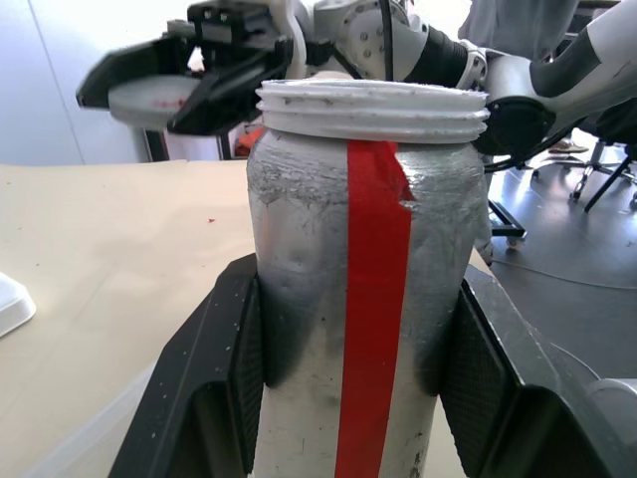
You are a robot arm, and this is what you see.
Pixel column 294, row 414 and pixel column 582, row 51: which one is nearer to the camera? pixel column 294, row 414
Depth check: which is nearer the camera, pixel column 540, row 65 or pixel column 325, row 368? pixel column 325, row 368
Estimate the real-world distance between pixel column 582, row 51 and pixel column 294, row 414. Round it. about 35 cm
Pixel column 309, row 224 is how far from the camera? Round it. about 6 cm
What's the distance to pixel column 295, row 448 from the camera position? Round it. about 8 cm
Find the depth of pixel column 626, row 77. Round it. about 29 cm
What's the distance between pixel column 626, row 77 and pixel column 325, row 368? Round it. about 35 cm
